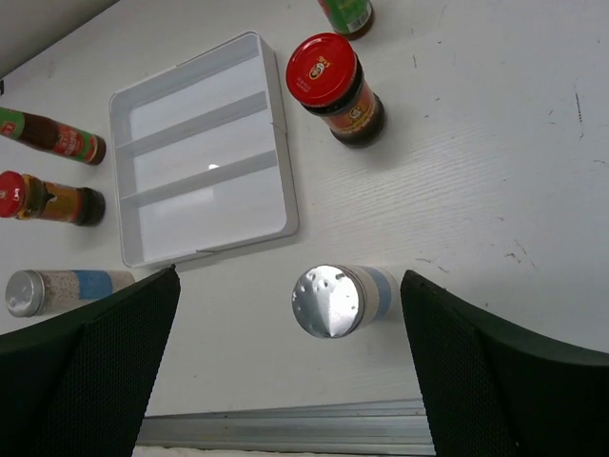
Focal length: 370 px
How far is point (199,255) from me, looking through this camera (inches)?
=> It's about 20.5in away.
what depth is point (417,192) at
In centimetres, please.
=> Roughly 41.3cm.
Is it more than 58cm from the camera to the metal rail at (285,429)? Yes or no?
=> no
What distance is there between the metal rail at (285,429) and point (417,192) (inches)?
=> approx 12.9in
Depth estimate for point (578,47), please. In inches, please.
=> Close to 14.2in.
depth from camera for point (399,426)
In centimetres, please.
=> Roughly 40.7cm.
